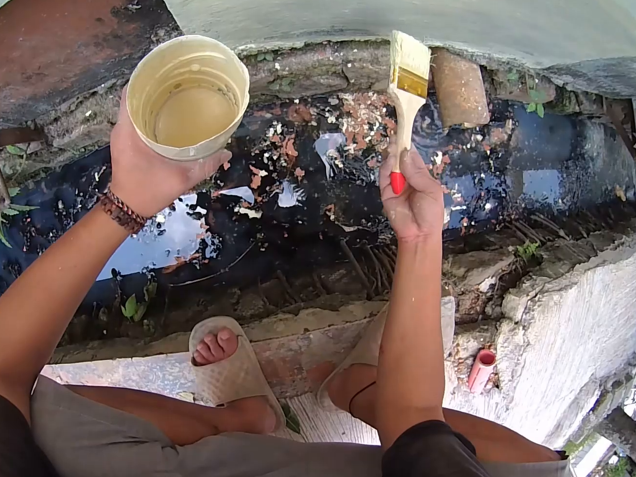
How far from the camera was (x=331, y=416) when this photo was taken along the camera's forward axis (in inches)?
20.93

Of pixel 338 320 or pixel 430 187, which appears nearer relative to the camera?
pixel 430 187

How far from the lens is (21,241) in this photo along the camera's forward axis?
1.878 ft

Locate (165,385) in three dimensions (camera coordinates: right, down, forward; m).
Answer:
(-0.289, 0.279, 0.468)

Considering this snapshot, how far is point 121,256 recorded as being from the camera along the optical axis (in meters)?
0.653

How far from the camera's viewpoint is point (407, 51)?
0.278 metres

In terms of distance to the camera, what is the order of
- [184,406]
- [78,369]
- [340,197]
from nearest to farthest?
[184,406], [78,369], [340,197]

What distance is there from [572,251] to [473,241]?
35.9 centimetres

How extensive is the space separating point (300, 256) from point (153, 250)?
0.375 meters

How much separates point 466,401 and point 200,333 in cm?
64.0

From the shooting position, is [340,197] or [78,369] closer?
[78,369]

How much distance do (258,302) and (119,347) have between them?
0.319m

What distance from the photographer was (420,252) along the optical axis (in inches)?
13.41

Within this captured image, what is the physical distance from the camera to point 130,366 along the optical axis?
1.469ft

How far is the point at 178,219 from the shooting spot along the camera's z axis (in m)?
0.661

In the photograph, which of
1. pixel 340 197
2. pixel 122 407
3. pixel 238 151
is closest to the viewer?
pixel 122 407

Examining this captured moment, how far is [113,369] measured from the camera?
17.37 inches

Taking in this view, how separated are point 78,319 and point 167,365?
411 millimetres

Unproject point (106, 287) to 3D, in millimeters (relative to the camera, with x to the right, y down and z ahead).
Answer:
(-578, 128, 663)

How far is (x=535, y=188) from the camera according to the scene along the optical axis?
0.835 metres

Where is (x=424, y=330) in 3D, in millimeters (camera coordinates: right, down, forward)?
(122, 102, 315)

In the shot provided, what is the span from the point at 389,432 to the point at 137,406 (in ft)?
0.886

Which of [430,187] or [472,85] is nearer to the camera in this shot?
[430,187]
